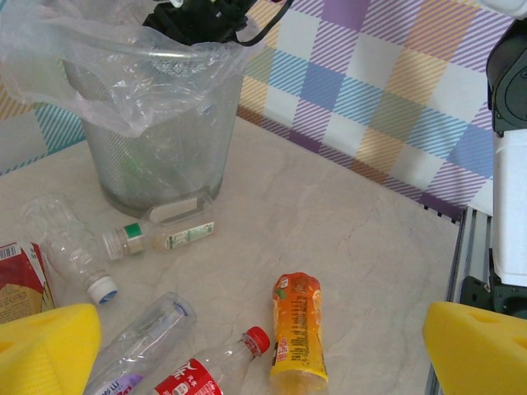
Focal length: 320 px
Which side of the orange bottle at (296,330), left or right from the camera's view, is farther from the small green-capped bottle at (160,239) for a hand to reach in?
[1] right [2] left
1

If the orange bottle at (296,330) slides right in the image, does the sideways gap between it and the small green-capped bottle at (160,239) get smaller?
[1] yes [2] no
2

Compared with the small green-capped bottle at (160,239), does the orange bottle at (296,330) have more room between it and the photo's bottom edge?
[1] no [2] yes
1

